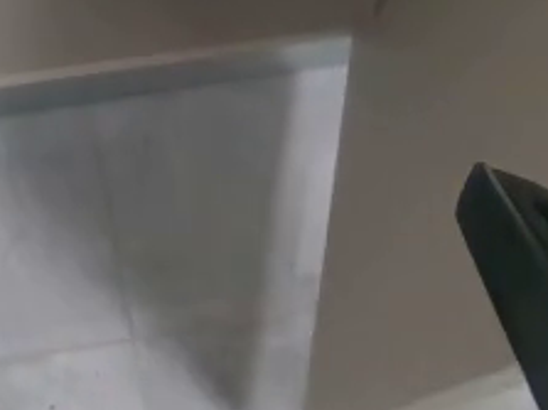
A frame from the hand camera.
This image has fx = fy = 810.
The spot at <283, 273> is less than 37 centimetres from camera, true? no
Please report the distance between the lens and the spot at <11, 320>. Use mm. about 737 millimetres
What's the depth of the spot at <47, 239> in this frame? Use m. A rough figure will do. about 0.78 metres
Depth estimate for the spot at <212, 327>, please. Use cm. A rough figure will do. about 78 centimetres
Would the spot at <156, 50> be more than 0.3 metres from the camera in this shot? yes
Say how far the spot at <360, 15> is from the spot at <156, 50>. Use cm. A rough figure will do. about 18 centimetres
